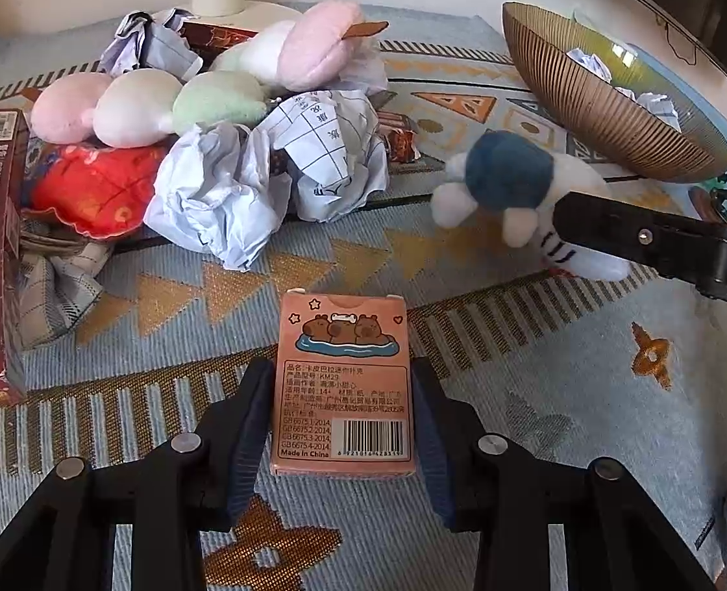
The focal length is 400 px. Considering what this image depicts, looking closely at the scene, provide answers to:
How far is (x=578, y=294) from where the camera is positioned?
18.5 centimetres

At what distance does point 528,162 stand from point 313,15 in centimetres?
11.2

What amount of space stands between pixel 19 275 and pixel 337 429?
12.9 cm

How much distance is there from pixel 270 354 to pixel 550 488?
98 millimetres

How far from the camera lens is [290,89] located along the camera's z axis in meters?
0.158

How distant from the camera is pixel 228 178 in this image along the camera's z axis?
11.9cm

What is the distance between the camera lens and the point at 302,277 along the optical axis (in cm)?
15.6

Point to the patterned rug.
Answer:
(537,449)

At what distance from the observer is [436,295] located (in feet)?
0.543

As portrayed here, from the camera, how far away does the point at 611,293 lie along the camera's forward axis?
0.191m

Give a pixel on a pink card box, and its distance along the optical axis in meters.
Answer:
(343, 384), 0.113 meters

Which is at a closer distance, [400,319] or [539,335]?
[400,319]

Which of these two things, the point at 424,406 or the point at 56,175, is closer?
the point at 424,406

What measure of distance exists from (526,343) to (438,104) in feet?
0.630

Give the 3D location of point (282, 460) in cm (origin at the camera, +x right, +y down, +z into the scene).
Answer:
(-2.1, 4.5, 10.0)

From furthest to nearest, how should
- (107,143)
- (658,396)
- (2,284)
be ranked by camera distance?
(658,396), (107,143), (2,284)

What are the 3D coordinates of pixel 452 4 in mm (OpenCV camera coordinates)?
(123, -371, 407)

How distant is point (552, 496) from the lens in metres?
0.069

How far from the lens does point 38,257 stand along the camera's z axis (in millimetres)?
117
